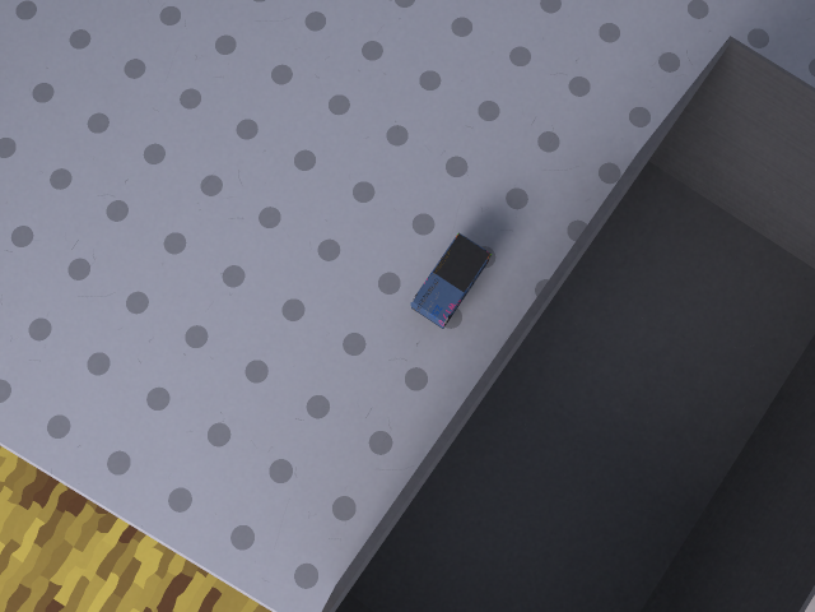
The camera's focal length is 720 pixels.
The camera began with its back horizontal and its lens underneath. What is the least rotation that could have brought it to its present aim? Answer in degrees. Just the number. 10
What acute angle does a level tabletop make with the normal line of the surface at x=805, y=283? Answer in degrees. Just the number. 90
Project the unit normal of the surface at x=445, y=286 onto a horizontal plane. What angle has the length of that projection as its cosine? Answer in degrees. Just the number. 90
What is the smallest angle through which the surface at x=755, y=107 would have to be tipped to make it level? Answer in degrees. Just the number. 90
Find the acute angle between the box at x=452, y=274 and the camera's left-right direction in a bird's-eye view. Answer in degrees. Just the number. 56
